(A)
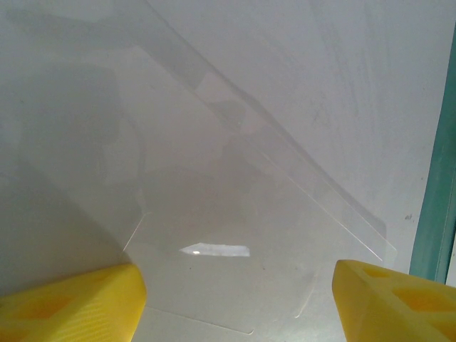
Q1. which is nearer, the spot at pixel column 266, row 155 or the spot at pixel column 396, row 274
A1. the spot at pixel column 396, row 274

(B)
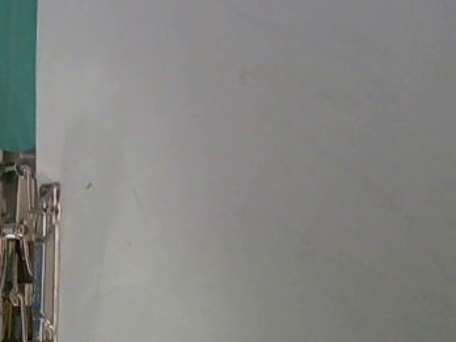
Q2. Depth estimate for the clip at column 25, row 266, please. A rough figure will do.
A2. 8 in

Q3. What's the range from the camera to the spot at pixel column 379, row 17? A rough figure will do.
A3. 6 in

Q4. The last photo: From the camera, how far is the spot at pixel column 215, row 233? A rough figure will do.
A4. 6 in

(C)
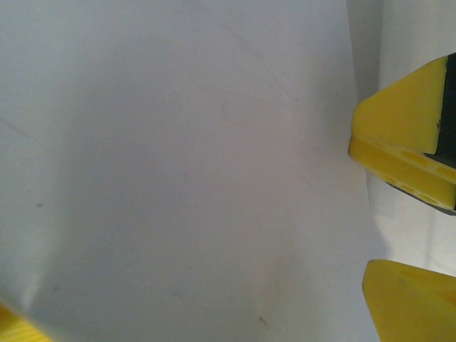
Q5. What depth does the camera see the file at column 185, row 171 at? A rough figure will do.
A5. 4 in

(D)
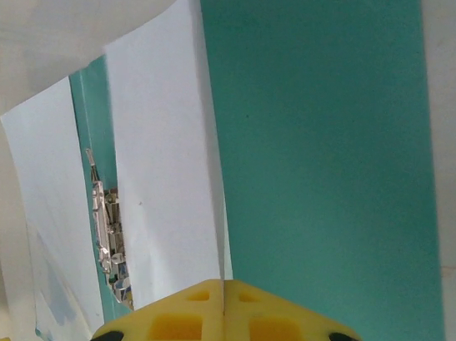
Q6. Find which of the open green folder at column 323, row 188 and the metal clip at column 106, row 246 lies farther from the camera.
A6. the metal clip

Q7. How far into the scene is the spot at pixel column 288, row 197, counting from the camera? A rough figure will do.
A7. 6 in

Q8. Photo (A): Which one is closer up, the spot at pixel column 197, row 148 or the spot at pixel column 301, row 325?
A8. the spot at pixel column 197, row 148

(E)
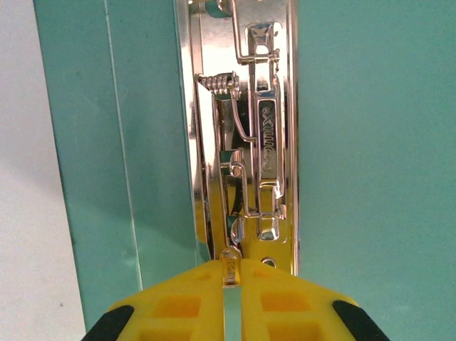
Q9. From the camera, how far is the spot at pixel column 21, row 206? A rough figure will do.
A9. 4 in

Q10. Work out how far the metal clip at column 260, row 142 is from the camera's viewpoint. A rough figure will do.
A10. 3 in

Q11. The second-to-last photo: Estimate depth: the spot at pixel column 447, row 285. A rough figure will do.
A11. 4 in

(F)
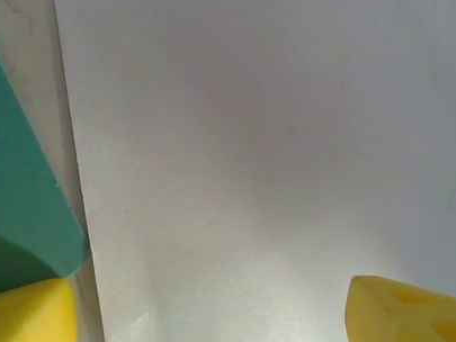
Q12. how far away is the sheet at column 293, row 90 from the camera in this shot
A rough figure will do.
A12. 4 in

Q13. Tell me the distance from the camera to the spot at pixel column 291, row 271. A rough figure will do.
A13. 5 in

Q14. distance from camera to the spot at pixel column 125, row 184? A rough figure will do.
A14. 4 in

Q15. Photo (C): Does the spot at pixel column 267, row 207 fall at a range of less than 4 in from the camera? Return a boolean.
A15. false

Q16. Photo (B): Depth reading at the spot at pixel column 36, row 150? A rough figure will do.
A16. 8 in

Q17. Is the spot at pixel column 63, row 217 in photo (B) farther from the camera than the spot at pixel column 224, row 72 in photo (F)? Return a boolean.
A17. true

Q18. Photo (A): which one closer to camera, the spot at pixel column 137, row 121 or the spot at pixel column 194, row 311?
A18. the spot at pixel column 137, row 121

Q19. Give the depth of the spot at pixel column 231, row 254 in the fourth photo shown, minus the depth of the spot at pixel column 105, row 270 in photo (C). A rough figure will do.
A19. 3 in

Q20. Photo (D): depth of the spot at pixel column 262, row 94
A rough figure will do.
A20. 6 in

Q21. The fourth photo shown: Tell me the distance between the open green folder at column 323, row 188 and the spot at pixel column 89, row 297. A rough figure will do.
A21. 11 in

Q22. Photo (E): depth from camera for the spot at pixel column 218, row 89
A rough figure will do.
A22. 3 in

